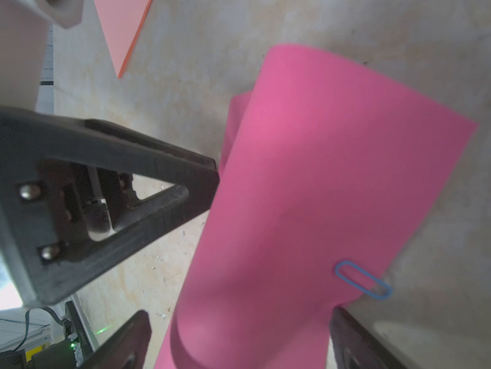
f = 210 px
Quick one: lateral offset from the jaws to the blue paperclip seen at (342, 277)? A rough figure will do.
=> right: 40mm
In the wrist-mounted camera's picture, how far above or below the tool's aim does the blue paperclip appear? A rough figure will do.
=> up: 23mm
